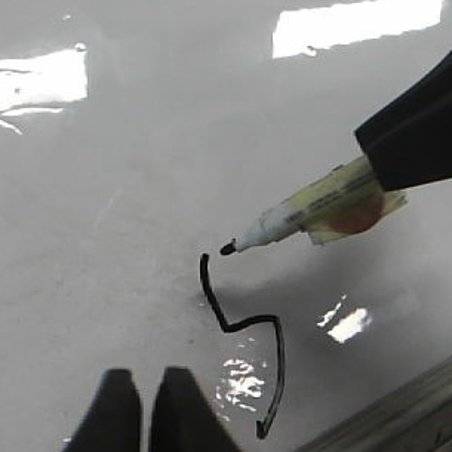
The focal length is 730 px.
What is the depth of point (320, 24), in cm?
45.1
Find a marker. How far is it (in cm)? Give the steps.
Pixel: (347, 202)
Opposite edges: (294, 194), (323, 241)
Apparent span = sqrt((323 - 294)^2 + (241 - 194)^2) = 55 px
True span ≈ 2.5 cm
Depth = focal length * true span / apparent span = 730 * 2.5 / 55 = 33.2 cm
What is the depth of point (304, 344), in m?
0.37
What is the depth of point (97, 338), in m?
0.32
